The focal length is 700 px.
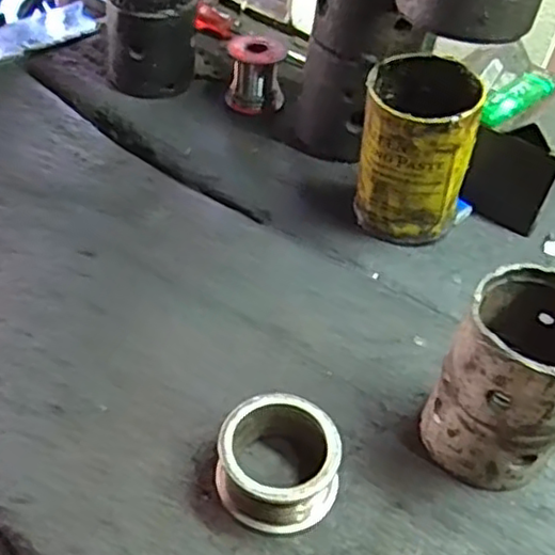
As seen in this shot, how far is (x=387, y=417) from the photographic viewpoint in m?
0.416

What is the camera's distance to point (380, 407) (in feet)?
1.381

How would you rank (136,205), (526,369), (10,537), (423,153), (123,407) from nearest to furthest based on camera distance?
(526,369), (10,537), (123,407), (423,153), (136,205)

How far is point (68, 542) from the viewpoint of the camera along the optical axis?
34.0 cm

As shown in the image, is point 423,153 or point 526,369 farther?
point 423,153

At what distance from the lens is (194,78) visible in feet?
2.214

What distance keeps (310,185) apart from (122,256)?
16.7cm

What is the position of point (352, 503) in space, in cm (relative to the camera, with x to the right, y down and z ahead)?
(3.9, 11.7, 37.3)

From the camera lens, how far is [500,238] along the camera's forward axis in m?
0.539

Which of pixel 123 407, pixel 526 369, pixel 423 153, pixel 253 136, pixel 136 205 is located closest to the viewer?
pixel 526 369

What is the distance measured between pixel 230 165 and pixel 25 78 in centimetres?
21.1

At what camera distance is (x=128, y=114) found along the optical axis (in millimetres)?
625

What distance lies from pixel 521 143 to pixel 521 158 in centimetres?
1.2

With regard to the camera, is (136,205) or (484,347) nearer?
(484,347)

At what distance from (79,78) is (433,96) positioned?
33.7 cm

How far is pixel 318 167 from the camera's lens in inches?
23.19

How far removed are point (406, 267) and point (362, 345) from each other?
85 mm

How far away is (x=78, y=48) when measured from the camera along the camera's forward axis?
684mm

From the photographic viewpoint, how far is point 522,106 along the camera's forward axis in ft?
1.715

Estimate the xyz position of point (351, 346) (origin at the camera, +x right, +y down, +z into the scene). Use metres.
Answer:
(0.047, 0.043, 0.450)

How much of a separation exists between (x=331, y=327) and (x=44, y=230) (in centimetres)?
22.0

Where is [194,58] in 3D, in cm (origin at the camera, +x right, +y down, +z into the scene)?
(-7.9, -21.0, 65.9)
